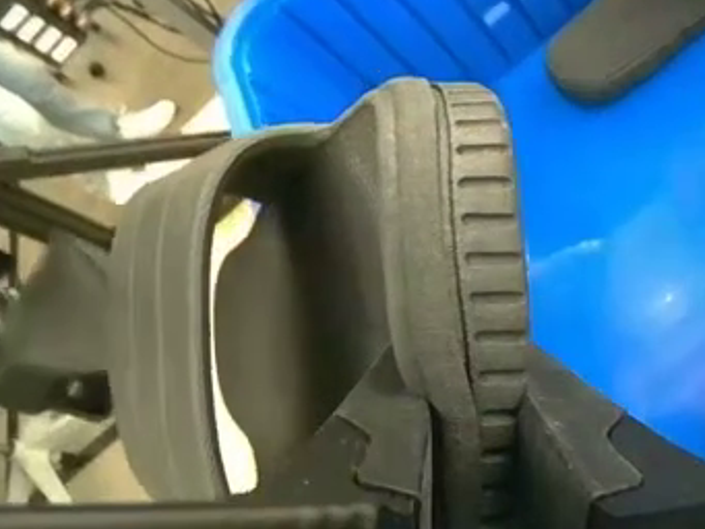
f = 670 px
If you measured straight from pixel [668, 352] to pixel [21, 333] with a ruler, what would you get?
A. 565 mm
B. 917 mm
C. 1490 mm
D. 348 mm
D. 348 mm

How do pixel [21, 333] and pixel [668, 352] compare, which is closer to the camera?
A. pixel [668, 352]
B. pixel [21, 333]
B. pixel [21, 333]

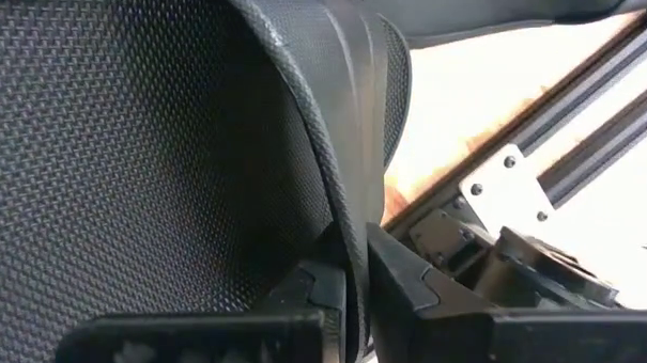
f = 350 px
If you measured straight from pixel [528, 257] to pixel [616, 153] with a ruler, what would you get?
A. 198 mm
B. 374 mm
A. 198 mm

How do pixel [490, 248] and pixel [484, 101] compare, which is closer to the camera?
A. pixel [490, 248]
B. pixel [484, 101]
A. pixel [490, 248]

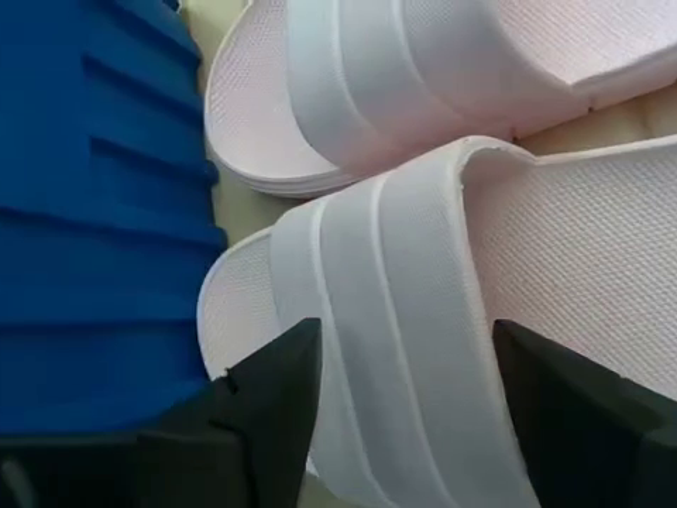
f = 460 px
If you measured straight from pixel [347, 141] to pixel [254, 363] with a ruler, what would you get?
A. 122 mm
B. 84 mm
B. 84 mm

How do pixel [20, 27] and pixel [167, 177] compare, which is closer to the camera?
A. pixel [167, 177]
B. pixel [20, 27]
B. pixel [20, 27]

